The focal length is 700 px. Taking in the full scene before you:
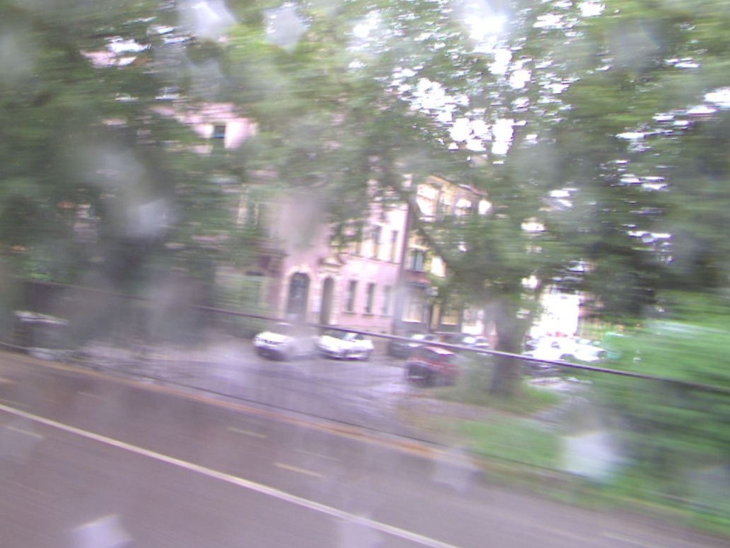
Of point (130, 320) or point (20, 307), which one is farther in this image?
point (20, 307)

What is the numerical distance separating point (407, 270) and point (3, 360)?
1678 inches

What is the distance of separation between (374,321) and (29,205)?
40133 millimetres

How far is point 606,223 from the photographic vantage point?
15179 mm

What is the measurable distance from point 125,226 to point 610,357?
6081 millimetres

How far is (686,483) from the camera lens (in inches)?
232

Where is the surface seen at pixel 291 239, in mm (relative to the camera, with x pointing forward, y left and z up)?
(38199, 4093, 1821)

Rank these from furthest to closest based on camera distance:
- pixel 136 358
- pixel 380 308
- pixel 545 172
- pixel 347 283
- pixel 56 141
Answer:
pixel 380 308
pixel 347 283
pixel 545 172
pixel 136 358
pixel 56 141

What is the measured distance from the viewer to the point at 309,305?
40.2m

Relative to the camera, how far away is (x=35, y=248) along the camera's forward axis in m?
8.37

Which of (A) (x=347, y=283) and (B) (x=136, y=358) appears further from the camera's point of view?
(A) (x=347, y=283)

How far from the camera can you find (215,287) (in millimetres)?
10572

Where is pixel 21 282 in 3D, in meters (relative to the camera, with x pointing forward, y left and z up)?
(8.79, 4.60, -0.10)

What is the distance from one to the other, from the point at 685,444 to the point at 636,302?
38.0 ft

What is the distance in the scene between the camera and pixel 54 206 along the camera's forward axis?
8.73 m

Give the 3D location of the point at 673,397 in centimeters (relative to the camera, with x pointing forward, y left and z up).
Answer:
(616, -245, -96)

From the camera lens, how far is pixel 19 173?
827 cm

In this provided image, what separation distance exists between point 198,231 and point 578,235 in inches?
390

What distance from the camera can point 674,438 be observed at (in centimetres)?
624

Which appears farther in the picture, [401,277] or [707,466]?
[401,277]

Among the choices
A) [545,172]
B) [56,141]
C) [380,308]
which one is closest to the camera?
[56,141]

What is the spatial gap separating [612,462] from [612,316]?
553 inches

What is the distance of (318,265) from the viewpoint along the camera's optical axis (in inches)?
1601
